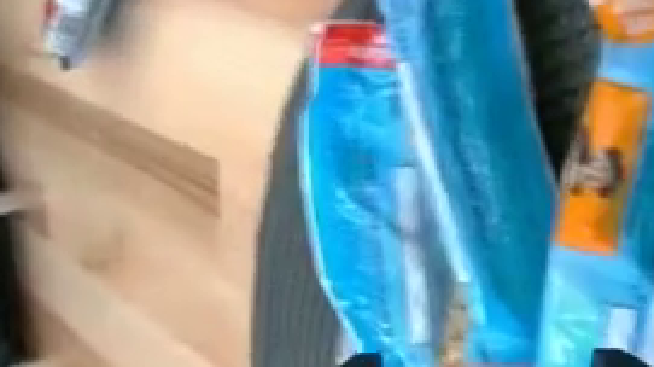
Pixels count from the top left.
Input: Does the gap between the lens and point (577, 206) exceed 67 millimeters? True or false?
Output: true
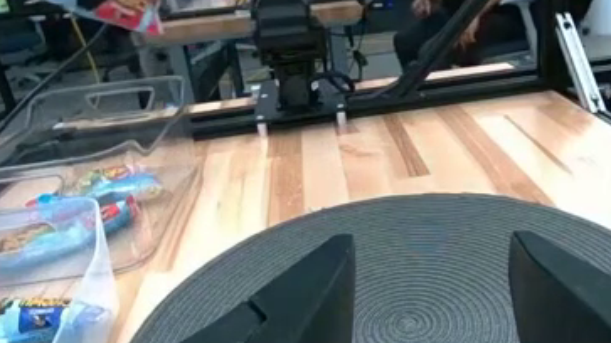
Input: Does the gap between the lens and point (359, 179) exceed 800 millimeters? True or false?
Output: false
